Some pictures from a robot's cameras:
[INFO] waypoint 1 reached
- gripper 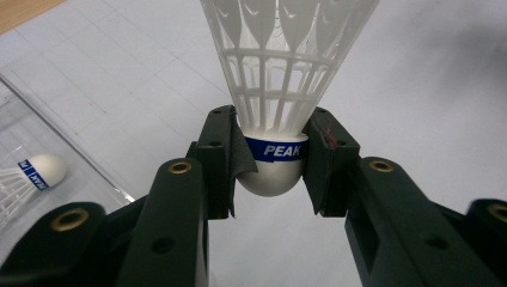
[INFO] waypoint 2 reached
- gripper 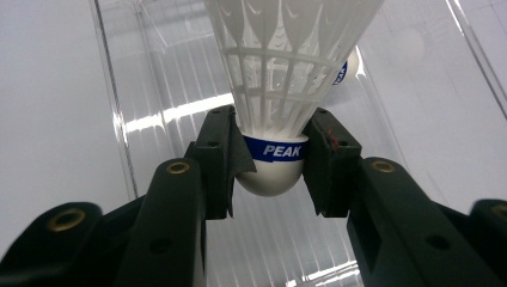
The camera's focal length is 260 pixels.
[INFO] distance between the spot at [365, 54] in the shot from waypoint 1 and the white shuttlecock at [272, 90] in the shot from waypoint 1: 25.6 centimetres
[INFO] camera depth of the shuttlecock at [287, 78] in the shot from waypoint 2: 7.9 centimetres
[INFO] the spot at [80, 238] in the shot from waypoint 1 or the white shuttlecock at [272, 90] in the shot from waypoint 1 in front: the spot at [80, 238] in the shot from waypoint 1
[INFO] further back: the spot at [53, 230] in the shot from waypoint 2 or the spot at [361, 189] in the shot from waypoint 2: the spot at [361, 189] in the shot from waypoint 2
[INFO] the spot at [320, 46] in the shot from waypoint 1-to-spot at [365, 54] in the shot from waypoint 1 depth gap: 21.8 centimetres
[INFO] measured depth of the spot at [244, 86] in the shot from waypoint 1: 8.4 centimetres
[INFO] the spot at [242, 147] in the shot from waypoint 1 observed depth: 9.4 centimetres
